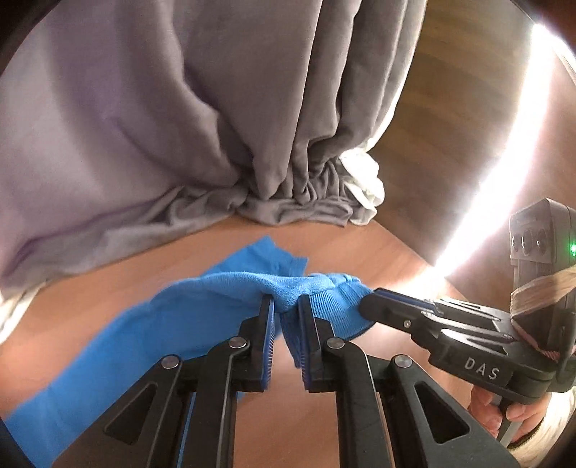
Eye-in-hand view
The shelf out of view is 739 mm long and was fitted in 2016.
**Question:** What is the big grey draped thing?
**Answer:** It is a large piece of fabric that looks like a curtain.

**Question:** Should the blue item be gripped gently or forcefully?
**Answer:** Gently

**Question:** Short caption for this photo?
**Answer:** Gripper handling blue cloth near grey drapery

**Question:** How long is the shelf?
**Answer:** 739 mm

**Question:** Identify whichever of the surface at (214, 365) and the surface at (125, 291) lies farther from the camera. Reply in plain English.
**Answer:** Probably the surface at (125, 291).

